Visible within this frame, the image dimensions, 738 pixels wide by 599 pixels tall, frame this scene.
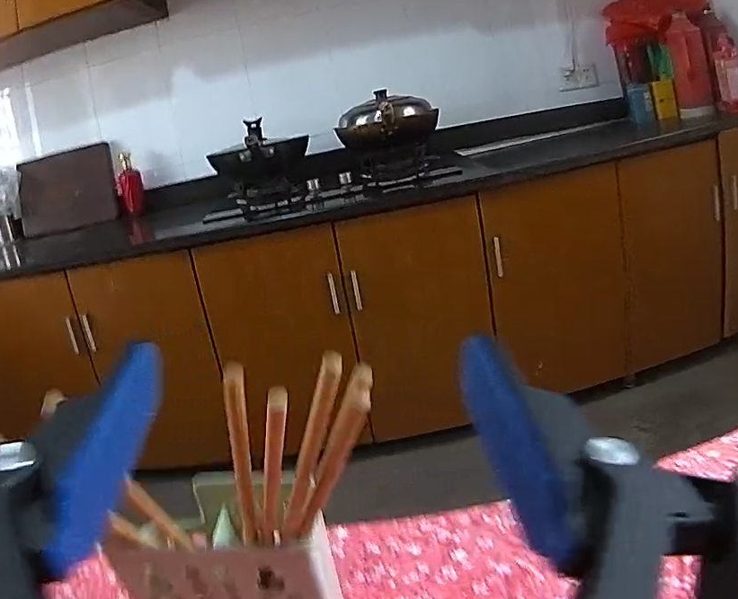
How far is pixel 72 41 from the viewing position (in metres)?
1.644

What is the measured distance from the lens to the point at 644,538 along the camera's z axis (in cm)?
7.0

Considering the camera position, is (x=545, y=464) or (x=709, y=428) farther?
(x=709, y=428)

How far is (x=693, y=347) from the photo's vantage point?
160.3 cm

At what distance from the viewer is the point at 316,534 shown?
0.290 metres

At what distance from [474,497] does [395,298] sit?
1.883ft

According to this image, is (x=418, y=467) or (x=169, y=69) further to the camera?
(x=169, y=69)

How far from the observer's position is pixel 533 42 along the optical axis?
1812mm

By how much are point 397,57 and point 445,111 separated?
0.255 m

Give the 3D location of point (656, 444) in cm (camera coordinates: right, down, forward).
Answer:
(79.9, 43.3, 136.8)

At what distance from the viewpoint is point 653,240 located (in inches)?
58.00

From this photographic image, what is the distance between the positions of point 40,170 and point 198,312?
3.225ft

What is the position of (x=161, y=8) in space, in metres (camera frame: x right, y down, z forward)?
(-0.714, -0.994, 1.633)

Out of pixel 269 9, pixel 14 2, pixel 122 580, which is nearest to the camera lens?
pixel 122 580

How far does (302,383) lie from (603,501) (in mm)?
1486

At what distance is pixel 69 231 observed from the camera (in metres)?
1.822

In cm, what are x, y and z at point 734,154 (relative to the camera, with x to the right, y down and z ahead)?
(114.3, -38.5, 140.2)

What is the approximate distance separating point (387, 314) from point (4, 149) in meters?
1.654

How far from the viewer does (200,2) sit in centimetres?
170.5

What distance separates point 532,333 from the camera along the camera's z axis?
1.538 meters

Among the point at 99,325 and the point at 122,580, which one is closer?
the point at 122,580

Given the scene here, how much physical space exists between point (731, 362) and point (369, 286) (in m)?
1.274

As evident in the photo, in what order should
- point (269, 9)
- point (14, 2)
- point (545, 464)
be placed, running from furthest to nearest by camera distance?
point (269, 9)
point (14, 2)
point (545, 464)
